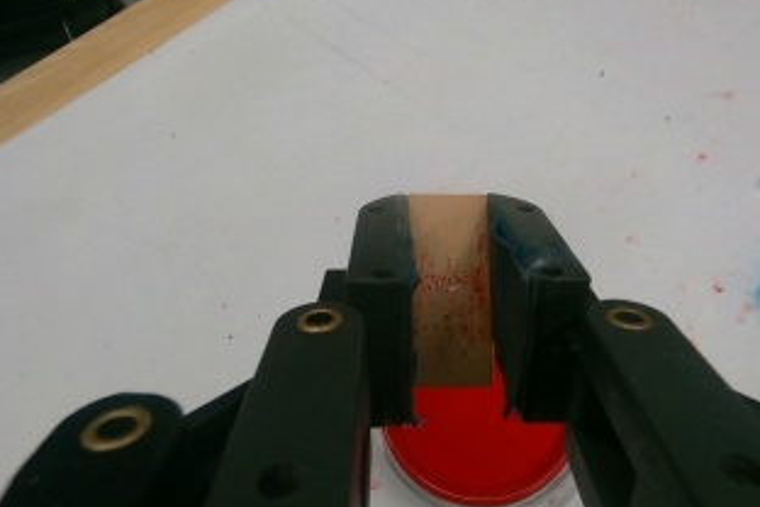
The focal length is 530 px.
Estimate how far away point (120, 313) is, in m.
0.252
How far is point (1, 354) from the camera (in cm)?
24.9
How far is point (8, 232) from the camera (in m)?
0.286
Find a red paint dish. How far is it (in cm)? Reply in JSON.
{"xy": [481, 459], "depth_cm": 18.7}
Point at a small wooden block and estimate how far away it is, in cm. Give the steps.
Pixel: (449, 218)
Opposite edges: (447, 197), (455, 384)
Size in the image = sqrt((455 - 447)^2 + (384 - 197)^2) = 187 px
True size ≈ 3.8 cm
Depth = focal length * true size / size in the image = 530 * 3.8 / 187 = 10.8 cm
